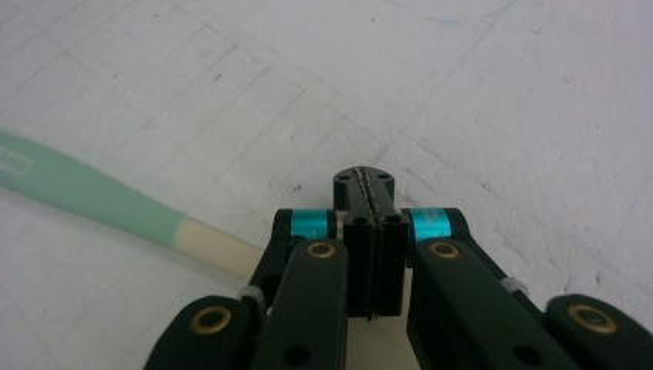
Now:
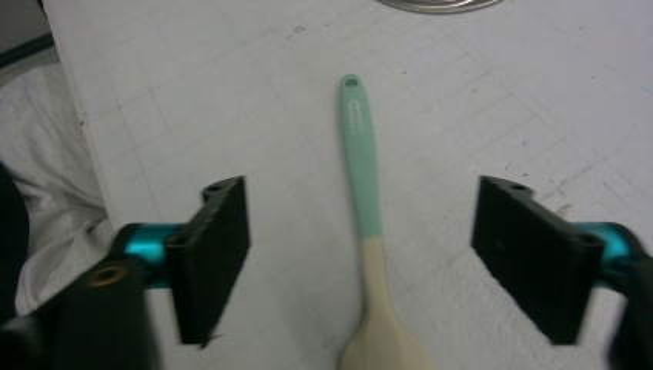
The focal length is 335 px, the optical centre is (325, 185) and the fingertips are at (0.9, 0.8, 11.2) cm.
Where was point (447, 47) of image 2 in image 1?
[176, 22]
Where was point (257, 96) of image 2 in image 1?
out of view
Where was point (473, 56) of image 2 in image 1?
[213, 26]
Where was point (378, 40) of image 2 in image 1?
[76, 35]
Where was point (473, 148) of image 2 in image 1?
[222, 166]
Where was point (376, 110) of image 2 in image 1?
[72, 145]
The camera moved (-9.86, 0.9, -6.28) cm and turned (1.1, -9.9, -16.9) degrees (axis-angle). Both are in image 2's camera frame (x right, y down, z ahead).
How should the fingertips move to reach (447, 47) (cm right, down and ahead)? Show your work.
Same point in image 1: (176, 22)
Lens distortion: small
With the camera's turn undone = (176, 22) rotated by (-1.1, 9.9, 16.9) degrees = (290, 11)
Parallax in x = 290 - 447 = -157 px
Pixels from centre = 290 - 325 = -35 px
Depth = (focal length · move right - pixels from centre · move ahead) / parallax = (335 · (-9.86) - (-35) · (-6.28)) / (-157) = (-3303.1 - 219.8) / (-157) = -3522.9 / (-157) = 22.4 cm
Right of the camera = (x - centre x) · depth / focal length = (447 - 325) · 22.4 / 335 = 8.2 cm
Down from the camera = (y - centre y) · depth / focal length = (47 - 185) · 22.4 / 335 = -9.2 cm
From the fingertips = (right, down, depth) - fingertips = (8.2, -9.2, 22.4) - (0.9, 0.8, 11.2) = (7.3, -10.0, 11.2) cm
If I closed now, would that point be between the fingertips? no
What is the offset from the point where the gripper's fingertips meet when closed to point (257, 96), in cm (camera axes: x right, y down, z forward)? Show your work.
Same point in image 1: out of view, so can't triangulate
Depth ≈ 22.1 cm
Right of the camera = (x - centre x) · depth / focal length = (257 - 325) · 22.1 / 335 = -4.5 cm
Down from the camera = (y - centre y) · depth / focal length = (96 - 185) · 22.1 / 335 = -5.9 cm
From the fingertips = (right, down, depth) - fingertips = (-4.5, -5.9, 22.1) - (0.9, 0.8, 11.2) = (-5.4, -6.7, 10.9) cm
If I closed now, would that point be between the fingertips? no
